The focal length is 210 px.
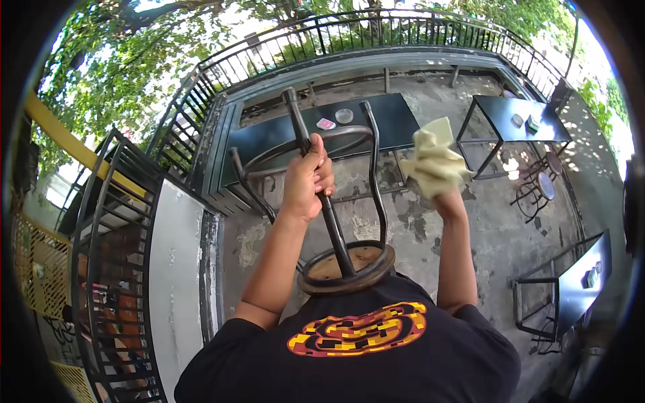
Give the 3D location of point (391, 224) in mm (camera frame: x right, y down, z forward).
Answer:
(523, 145, 1526)

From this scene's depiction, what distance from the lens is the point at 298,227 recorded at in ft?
1.098

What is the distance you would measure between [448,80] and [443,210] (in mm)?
2579

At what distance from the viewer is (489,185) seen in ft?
4.657

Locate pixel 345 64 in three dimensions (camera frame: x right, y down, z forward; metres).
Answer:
(0.252, -1.618, 1.962)

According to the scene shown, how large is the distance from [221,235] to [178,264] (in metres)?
0.618

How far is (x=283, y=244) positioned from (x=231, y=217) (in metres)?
1.689

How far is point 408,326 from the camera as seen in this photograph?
0.219 meters

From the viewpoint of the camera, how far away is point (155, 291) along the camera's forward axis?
83.5 cm

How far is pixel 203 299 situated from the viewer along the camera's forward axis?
4.393ft

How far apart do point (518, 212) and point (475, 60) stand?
6.318ft

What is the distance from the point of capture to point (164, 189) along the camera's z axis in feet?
3.606

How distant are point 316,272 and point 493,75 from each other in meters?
3.389

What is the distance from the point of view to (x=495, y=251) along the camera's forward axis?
1241mm

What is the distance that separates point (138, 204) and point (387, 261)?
1.511 metres

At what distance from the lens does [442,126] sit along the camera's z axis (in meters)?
0.357

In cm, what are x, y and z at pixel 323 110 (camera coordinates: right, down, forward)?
(-0.4, -102.0, 205.4)

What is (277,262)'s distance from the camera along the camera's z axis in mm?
346
